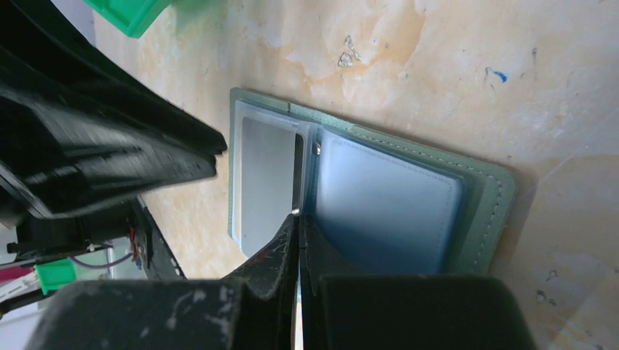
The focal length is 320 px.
what depth is point (425, 135) at
[A] 72mm
[B] 104mm
B
Tell me the distance from the viewpoint to point (287, 203).
[A] 84mm
[B] 161mm
B
Find out if point (382, 322) is farther than 50mm from the camera
[A] No
[B] Yes
A
ok so point (534, 233) and point (425, 255), which one is further away from the camera in this shot
[A] point (425, 255)
[B] point (534, 233)
A
Tell me the distance from the camera to point (312, 243).
[A] 104mm
[B] 203mm
A
How far does point (287, 203) sit from point (425, 135)?
[A] 125mm
[B] 80mm
[C] 52mm
[D] 34mm
B
Is point (356, 76) nearer than 200mm to the camera or not?
[A] No
[B] Yes
B
Point (356, 76) to point (534, 233), how far?
[A] 79mm
[B] 129mm
[C] 49mm
A
